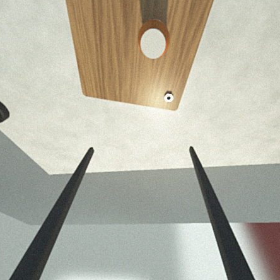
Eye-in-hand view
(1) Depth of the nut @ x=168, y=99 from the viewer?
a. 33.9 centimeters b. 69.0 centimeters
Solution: a
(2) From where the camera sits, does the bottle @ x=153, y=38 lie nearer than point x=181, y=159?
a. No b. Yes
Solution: b
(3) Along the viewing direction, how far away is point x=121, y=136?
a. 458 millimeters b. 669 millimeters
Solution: a
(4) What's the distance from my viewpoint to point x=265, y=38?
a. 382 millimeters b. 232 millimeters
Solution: b
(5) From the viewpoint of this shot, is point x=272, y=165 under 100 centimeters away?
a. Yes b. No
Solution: b
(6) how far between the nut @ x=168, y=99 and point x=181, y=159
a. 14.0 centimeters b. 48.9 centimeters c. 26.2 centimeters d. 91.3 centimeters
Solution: c
